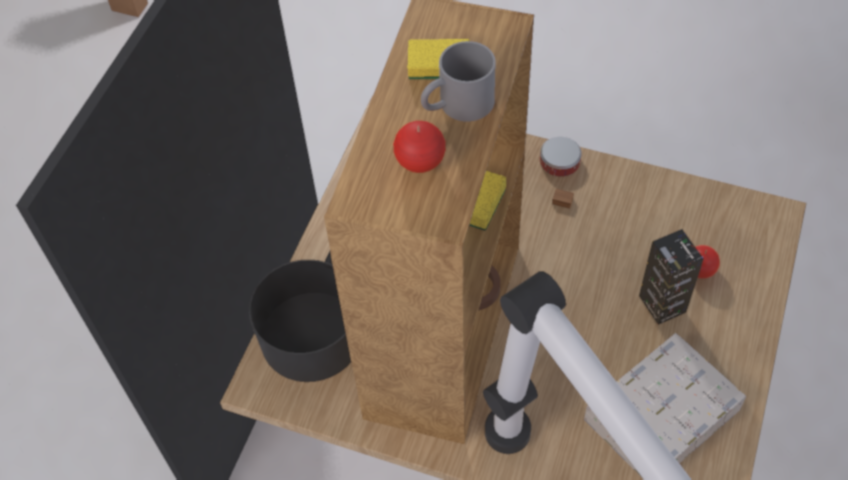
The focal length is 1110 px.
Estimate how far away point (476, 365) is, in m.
2.048
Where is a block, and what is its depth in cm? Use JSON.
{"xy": [562, 198], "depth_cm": 223.5}
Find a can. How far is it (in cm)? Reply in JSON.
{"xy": [560, 156], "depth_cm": 227.5}
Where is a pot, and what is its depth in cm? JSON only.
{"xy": [301, 321], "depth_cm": 211.5}
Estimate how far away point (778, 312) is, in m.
2.094
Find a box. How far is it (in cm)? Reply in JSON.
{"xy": [676, 398], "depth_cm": 193.9}
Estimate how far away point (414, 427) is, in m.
1.967
